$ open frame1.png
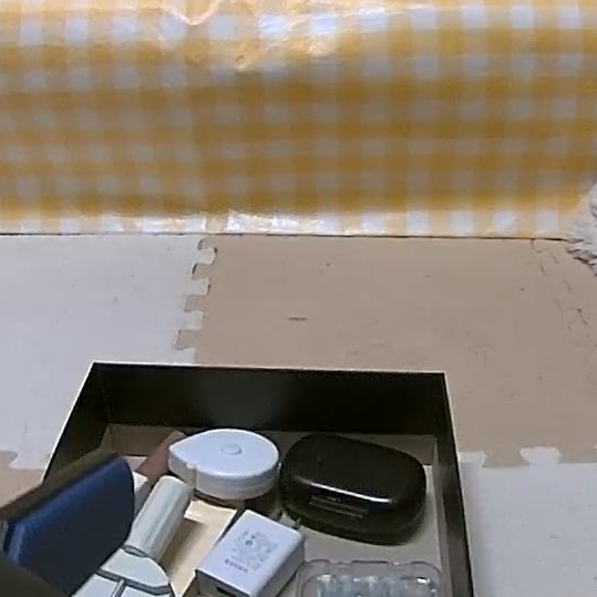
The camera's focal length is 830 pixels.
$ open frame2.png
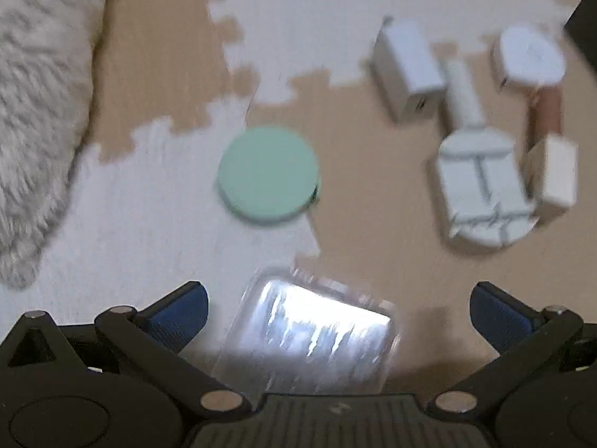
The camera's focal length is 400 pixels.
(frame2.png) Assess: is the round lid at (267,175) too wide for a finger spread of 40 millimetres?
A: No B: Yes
B
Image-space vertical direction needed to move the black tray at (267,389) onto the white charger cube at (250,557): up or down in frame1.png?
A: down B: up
A
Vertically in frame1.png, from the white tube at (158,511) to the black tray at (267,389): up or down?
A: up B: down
A
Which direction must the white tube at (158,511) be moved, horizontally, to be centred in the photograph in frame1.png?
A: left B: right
B
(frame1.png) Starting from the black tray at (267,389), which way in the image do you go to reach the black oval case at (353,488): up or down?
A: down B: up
A
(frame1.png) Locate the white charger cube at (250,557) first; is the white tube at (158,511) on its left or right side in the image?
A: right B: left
B
